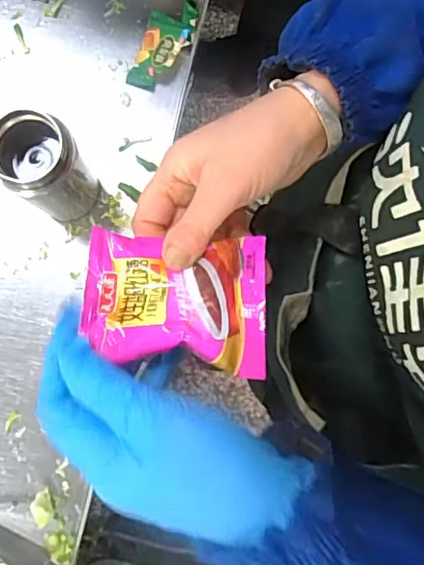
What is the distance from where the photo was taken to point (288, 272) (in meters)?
0.427

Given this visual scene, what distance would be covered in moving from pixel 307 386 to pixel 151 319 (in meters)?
0.226

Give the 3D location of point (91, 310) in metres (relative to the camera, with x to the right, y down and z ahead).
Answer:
(-0.064, 0.013, 0.282)

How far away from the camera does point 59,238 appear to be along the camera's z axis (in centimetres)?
50.1

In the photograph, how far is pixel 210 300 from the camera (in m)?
0.281

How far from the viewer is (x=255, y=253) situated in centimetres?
30.3

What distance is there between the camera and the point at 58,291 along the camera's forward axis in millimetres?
504

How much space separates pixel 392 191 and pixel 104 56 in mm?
351

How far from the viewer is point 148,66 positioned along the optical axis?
0.490 metres

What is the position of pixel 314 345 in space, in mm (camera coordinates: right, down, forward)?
(79, 44, 455)

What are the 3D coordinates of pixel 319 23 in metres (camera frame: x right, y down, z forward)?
(0.065, -0.154, 0.297)

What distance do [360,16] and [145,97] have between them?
281mm

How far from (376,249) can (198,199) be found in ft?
0.349

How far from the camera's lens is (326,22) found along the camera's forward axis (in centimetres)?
29.5

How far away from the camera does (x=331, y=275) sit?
1.353 ft

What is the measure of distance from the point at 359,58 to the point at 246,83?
1135mm

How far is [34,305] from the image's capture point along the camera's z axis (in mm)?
501
